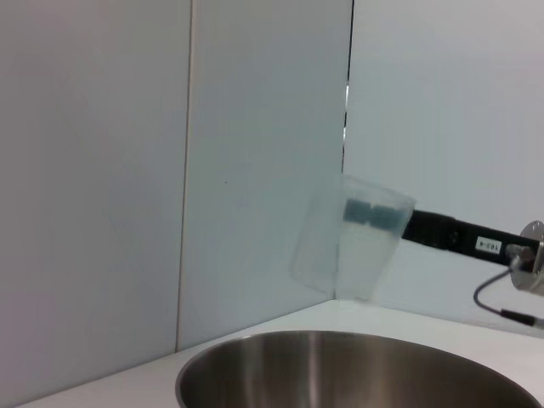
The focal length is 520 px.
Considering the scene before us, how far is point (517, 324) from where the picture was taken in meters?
0.783

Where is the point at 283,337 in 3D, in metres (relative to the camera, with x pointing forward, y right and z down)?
(0.415, 0.014, 0.105)

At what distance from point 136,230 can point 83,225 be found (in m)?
0.066

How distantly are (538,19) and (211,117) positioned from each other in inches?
19.84

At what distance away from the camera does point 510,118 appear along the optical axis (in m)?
0.781

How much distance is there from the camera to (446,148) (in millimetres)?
836

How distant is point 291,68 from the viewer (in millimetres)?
782

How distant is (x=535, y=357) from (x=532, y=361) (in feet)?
0.064

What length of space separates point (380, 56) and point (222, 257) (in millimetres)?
466

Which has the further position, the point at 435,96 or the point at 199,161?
the point at 435,96

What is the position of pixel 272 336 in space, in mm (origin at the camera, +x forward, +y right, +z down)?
(412, 5, 103)

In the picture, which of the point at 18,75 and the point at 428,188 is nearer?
the point at 18,75

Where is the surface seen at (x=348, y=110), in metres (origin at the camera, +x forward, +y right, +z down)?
(0.933, 0.147, -0.172)

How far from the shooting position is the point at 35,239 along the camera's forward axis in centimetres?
47.0

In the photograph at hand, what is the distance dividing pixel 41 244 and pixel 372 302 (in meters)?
0.602

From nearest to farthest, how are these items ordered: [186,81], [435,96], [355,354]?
[355,354], [186,81], [435,96]

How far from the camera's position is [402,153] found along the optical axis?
0.878m

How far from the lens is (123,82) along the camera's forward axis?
0.534 metres

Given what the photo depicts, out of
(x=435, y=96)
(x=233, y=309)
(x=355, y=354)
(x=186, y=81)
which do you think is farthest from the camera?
(x=435, y=96)

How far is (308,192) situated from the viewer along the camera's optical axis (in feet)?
2.793

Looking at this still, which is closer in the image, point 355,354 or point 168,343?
point 355,354

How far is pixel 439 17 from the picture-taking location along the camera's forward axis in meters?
0.839

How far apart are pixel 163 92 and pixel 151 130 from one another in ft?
0.152
